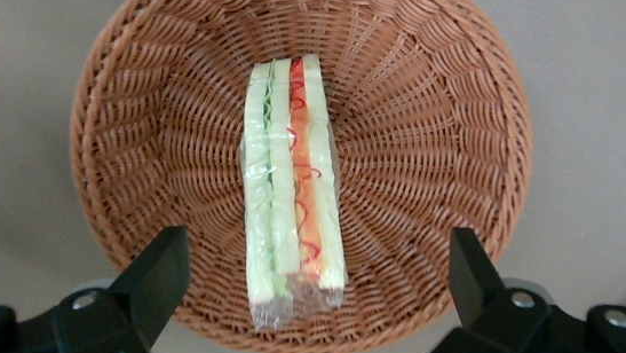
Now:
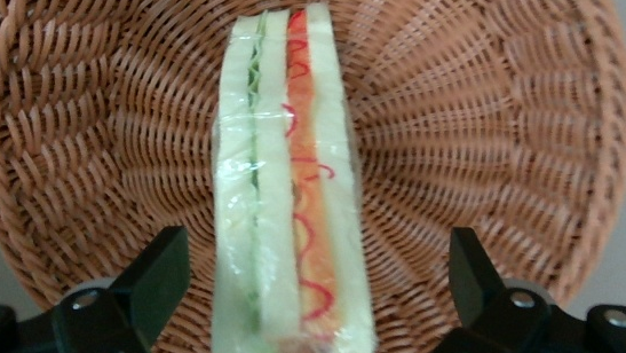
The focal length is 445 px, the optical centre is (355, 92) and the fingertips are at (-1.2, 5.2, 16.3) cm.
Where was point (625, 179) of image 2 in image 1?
[526, 178]
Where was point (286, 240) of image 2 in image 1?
[290, 216]
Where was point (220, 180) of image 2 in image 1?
[248, 179]
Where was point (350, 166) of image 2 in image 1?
[332, 169]
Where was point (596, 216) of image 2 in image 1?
[509, 203]
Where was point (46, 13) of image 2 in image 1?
[125, 65]
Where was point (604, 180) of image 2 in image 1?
[513, 178]
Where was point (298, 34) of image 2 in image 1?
[297, 77]
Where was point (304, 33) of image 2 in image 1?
[302, 77]
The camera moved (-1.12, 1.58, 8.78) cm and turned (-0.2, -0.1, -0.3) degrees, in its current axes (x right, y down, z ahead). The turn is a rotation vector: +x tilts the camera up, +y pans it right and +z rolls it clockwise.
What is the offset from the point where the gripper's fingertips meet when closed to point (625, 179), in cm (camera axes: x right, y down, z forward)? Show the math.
Same point in image 1: (526, 178)
Lens distortion: small
With the camera's turn undone = (526, 178) rotated by (0.2, 0.1, 0.3) degrees = (526, 177)
Disparity in x = 526 - 625 = -99 px
Pixels from centre = 526 - 355 = 171 px
Depth = (focal length · move right - pixels from centre · move ahead) / disparity = (445 · (-1.12) - 171 · 8.78) / (-99) = (-498.4 - 1501.38) / (-99) = -1999.78 / (-99) = 20.2 cm
Right of the camera ≈ 12.4 cm
Down from the camera ≈ 4.0 cm
Offset = (right, down, depth) - fingertips = (12.4, 4.0, 20.2) - (-1.2, 5.2, 16.3) = (13.6, -1.2, 3.9) cm
Would the fingertips close on that exact spot? no
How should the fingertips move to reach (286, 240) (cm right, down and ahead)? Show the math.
Same point in image 1: (290, 216)
Lens distortion: small
With the camera's turn undone = (290, 216) rotated by (0.2, 0.1, 0.3) degrees = (290, 214)
Disparity in y = 214 - 240 = -26 px
Pixels from centre = 214 - 92 = 122 px
Depth = (focal length · move down - pixels from centre · move ahead) / disparity = (445 · 1.58 - 122 · 8.78) / (-26) = (703.1 - 1071.16) / (-26) = -368.06 / (-26) = 14.2 cm
Right of the camera = (x - centre x) · depth / focal length = (286 - 355) · 14.2 / 445 = -2.2 cm
Down from the camera = (y - centre y) · depth / focal length = (240 - 92) · 14.2 / 445 = 4.7 cm
Offset = (right, down, depth) - fingertips = (-2.2, 4.7, 14.2) - (-1.2, 5.2, 16.3) = (-1.0, -0.5, -2.1) cm
Would the fingertips close on that exact spot? yes
